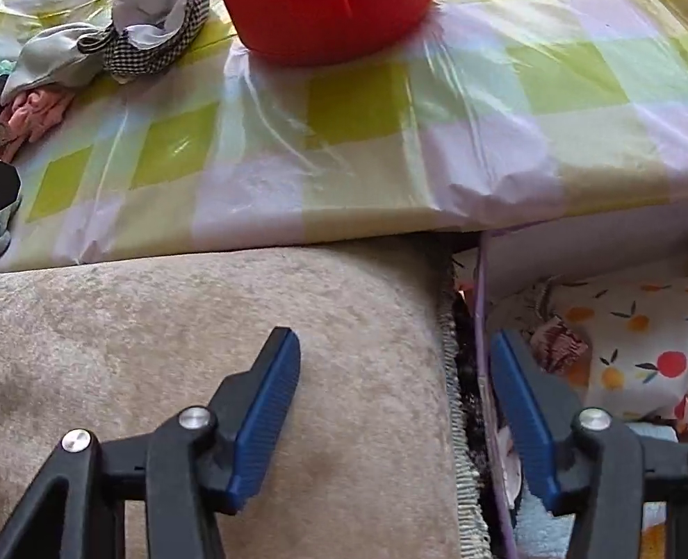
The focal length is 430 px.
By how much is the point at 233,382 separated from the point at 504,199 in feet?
0.422

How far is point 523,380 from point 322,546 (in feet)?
0.224

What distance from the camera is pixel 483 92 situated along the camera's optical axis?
0.625ft

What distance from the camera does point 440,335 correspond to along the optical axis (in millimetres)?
184

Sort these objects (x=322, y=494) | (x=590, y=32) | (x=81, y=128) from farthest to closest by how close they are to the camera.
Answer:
(x=81, y=128), (x=590, y=32), (x=322, y=494)

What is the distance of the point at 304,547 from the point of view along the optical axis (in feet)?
0.321

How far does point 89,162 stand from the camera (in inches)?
9.89

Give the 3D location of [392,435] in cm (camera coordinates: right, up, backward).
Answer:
(1.4, -4.9, -12.6)

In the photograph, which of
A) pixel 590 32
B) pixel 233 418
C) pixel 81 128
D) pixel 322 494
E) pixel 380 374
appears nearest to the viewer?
pixel 233 418

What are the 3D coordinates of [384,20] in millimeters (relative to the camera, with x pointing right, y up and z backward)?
(19, 139, -200)

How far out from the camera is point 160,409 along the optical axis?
121 millimetres

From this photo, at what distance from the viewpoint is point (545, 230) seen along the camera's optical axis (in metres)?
0.202

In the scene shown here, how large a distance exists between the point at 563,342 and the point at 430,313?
9.3 cm

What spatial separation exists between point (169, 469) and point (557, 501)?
0.072 m

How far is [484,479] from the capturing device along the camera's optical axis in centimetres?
15.2

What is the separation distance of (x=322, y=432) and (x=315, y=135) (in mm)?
144

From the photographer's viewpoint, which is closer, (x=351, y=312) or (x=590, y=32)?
(x=351, y=312)

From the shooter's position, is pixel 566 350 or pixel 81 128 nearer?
pixel 566 350

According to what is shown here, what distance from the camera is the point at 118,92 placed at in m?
0.281

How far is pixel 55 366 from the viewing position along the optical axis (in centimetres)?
13.5

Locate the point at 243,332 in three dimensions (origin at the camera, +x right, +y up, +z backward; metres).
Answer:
(-0.034, -0.018, -0.139)

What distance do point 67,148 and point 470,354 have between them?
0.315 m
